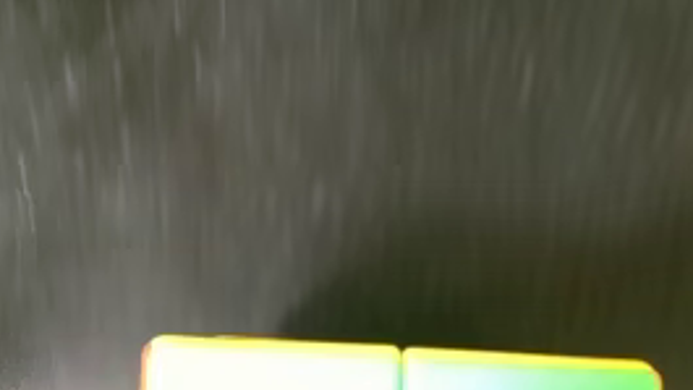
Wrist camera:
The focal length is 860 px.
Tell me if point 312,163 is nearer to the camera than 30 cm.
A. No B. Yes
B.
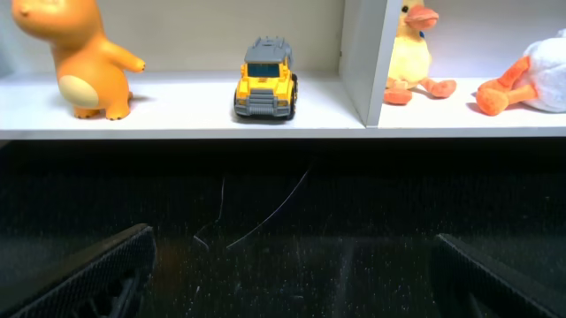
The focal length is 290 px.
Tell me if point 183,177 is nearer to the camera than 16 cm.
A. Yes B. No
B.
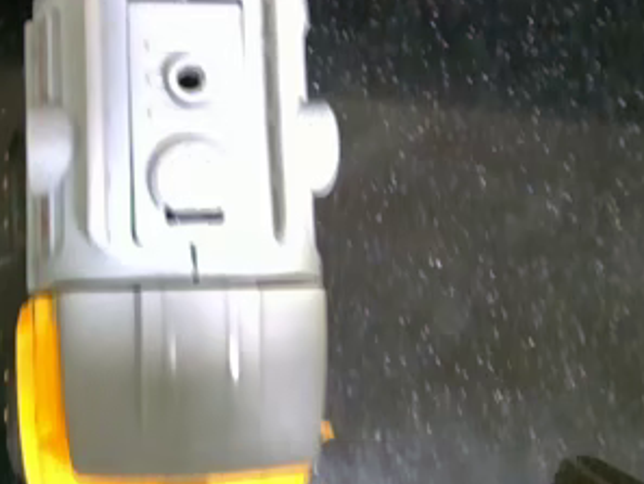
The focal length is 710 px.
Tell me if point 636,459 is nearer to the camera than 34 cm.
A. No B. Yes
B.
